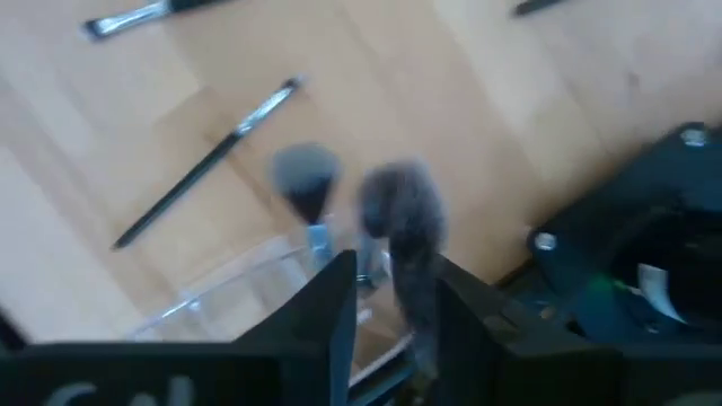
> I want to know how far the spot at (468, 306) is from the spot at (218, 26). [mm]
219 millimetres.
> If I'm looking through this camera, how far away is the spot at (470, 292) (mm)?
76 millimetres.
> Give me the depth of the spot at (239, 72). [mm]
221 millimetres.
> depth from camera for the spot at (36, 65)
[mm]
215 millimetres.
